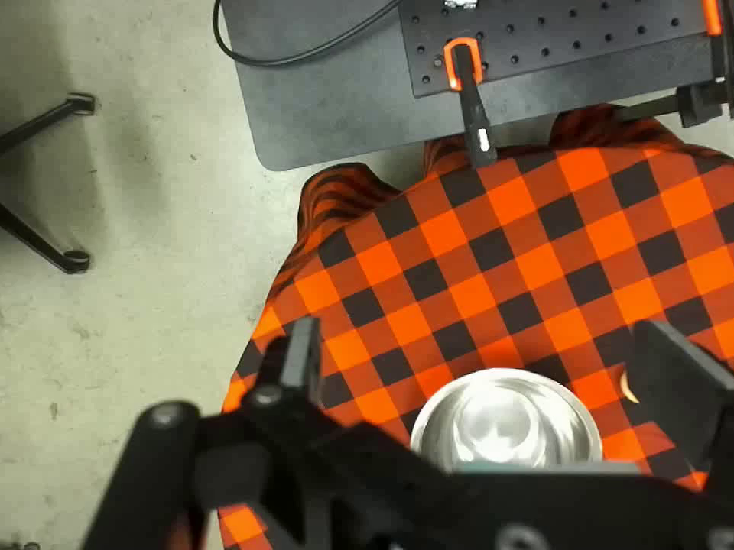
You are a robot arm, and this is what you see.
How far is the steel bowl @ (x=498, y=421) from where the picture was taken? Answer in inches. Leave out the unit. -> 26.3
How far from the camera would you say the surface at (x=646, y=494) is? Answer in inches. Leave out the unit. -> 3.6
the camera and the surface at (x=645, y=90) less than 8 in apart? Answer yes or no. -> No
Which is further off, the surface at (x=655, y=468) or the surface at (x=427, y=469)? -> surface at (x=655, y=468)
